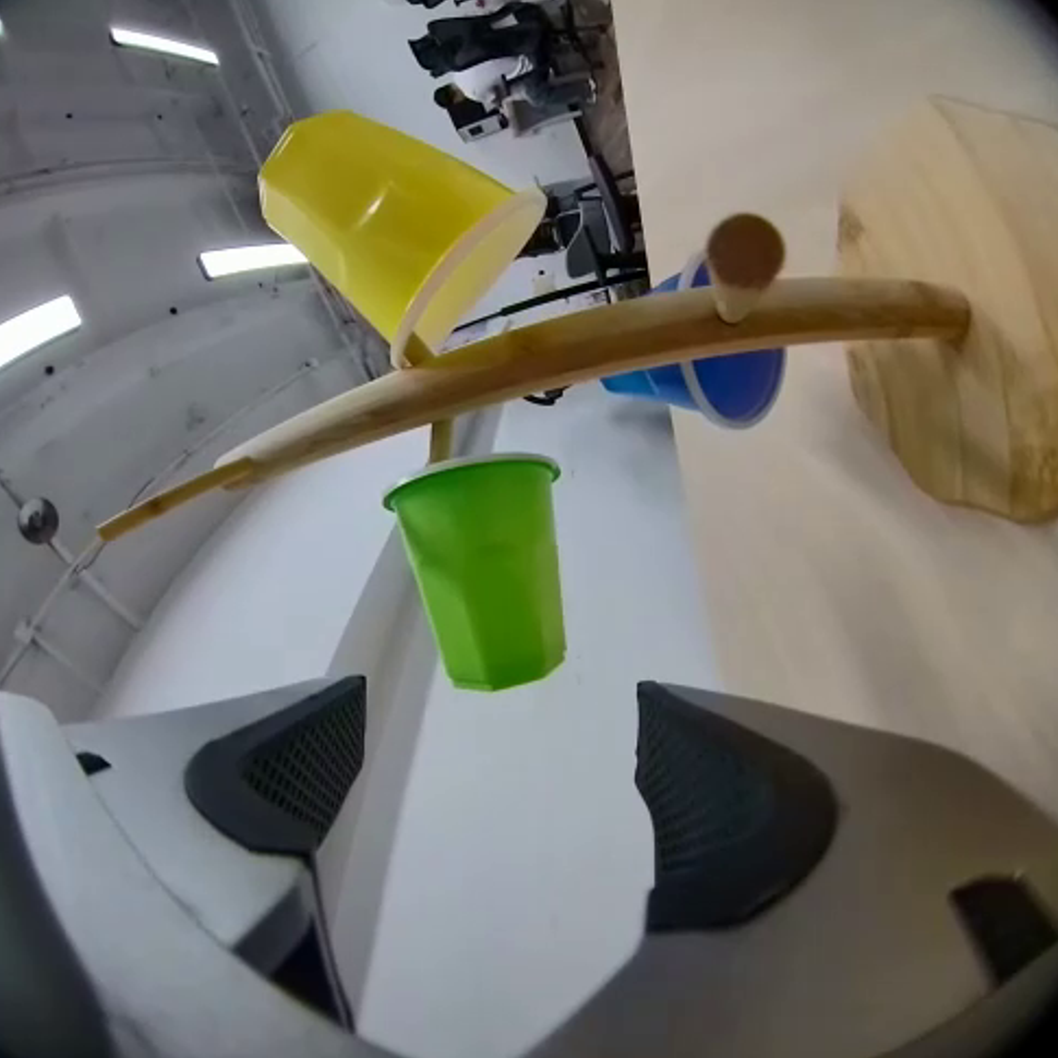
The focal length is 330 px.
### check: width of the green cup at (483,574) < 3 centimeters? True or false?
false

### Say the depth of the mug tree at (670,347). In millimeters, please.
80 millimeters

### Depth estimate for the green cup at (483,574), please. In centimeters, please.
10.3 centimeters

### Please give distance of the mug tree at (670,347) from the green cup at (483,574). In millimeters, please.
87 millimeters

